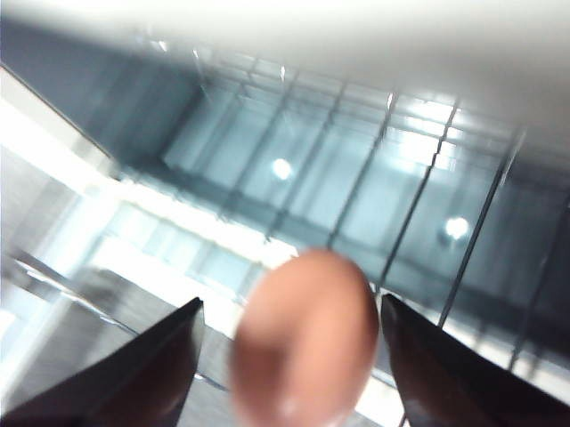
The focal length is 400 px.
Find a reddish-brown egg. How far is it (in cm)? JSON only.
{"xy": [301, 362], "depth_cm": 10.7}
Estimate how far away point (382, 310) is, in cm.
12.0
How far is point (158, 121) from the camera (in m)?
0.252
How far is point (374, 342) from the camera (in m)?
0.115
